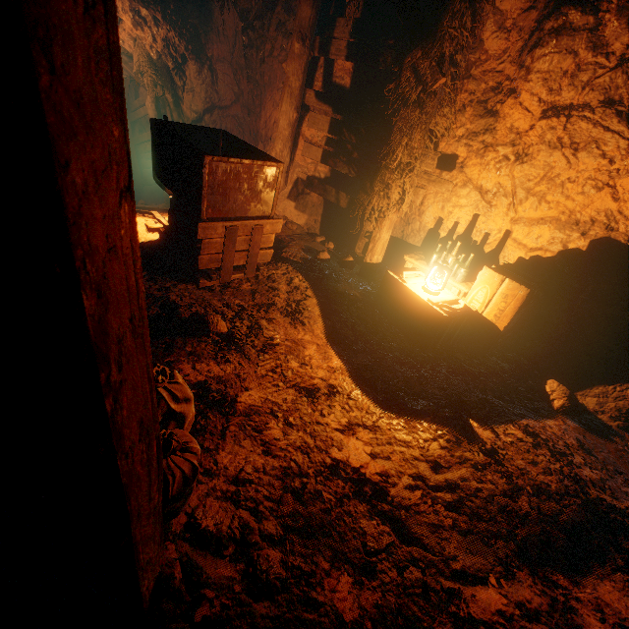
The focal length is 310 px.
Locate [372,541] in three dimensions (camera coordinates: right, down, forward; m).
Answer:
(0.38, 1.49, 2.07)

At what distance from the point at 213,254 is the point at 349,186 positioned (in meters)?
3.26

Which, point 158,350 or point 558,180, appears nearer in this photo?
point 158,350

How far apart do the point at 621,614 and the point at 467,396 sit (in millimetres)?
1817

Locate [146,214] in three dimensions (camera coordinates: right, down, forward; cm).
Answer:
(-268, -159, 502)

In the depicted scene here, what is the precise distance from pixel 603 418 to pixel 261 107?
7.97m

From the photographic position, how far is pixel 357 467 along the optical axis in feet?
8.07

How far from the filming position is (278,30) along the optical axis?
19.8ft

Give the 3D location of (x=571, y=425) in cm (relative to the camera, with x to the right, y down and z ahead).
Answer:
(278, 119, 340)

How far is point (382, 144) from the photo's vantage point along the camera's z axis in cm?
486

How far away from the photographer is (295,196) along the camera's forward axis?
6.26 meters

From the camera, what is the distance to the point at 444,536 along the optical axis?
6.98ft

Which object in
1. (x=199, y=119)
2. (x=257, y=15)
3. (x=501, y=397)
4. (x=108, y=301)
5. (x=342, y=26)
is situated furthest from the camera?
(x=199, y=119)

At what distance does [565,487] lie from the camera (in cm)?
262

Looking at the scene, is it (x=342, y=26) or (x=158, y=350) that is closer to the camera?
(x=158, y=350)

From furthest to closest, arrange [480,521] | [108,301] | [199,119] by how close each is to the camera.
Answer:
[199,119] > [480,521] > [108,301]

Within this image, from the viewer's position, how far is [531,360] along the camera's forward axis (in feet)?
14.1

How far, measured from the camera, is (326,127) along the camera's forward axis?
5.48 meters

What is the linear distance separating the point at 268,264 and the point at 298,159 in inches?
107

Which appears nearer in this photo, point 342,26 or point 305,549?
point 305,549

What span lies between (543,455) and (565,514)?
1.58 feet

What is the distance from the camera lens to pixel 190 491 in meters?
1.81

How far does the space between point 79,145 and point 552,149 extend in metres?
4.86
